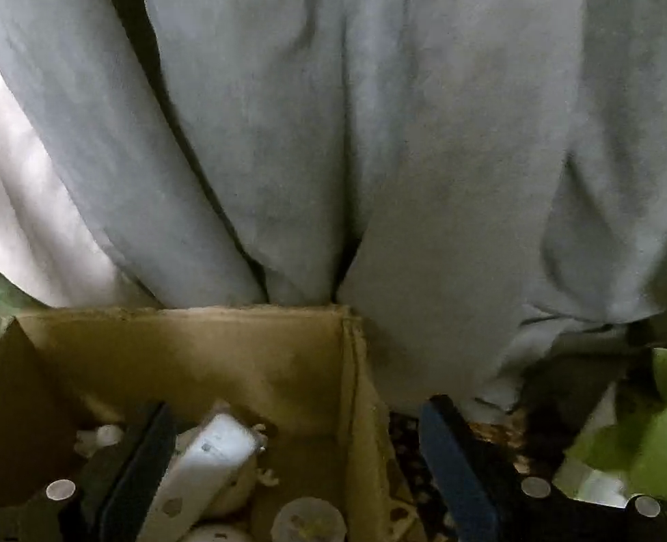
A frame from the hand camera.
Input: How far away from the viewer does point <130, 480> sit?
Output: ~2.8 inches
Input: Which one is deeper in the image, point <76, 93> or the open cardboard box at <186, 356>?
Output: The open cardboard box at <186, 356>
